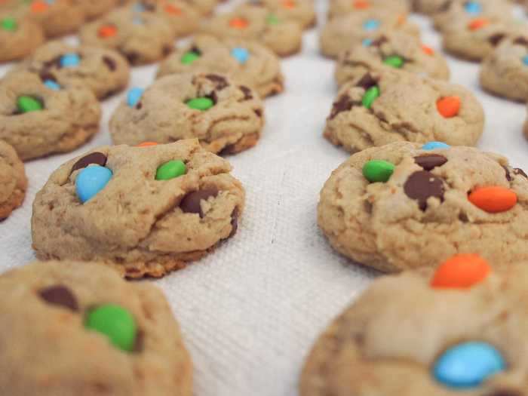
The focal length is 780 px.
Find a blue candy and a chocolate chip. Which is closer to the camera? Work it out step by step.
Blue candy: pixel (468, 365), depth ≈ 15.5 cm
Chocolate chip: pixel (424, 188), depth ≈ 20.4 cm
Depths: 15.5 < 20.4
Answer: blue candy
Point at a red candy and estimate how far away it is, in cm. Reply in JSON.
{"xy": [461, 272], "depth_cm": 17.1}
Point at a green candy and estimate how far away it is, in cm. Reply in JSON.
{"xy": [113, 325], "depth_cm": 16.6}
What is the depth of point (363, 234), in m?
0.21
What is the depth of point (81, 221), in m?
0.21
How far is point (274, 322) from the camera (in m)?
0.20
